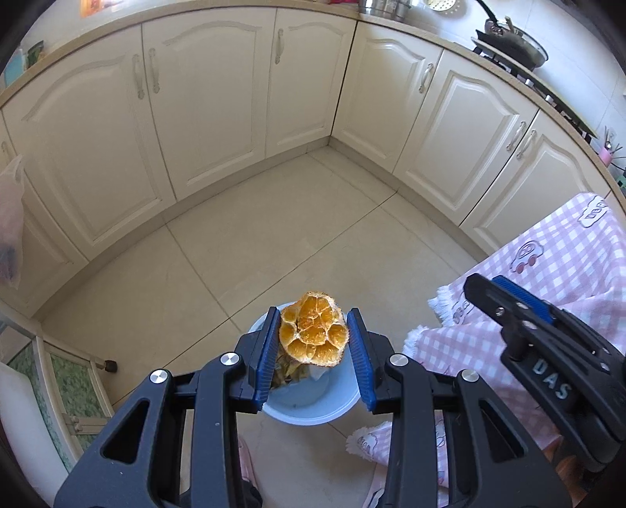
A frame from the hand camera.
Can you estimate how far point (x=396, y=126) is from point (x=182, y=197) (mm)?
936 mm
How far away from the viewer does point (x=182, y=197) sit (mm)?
811 mm
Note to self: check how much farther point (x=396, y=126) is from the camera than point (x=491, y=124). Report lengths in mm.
315 mm
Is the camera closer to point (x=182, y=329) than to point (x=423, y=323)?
yes
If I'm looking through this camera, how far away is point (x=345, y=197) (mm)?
1056 mm
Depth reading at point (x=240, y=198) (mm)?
960 mm
